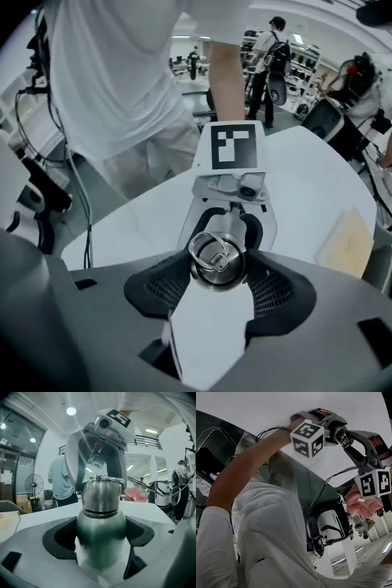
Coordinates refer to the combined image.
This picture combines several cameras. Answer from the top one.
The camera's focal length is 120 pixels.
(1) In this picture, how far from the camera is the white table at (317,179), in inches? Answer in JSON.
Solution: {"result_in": 9.7}
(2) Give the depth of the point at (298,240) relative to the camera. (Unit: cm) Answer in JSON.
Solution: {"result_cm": 19.0}
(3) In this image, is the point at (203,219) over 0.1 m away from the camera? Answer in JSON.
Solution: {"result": true}
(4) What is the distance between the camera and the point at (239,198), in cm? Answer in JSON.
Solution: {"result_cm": 13.4}
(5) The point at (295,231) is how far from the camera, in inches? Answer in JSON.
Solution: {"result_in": 7.9}
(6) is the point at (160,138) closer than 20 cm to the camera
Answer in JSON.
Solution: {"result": false}
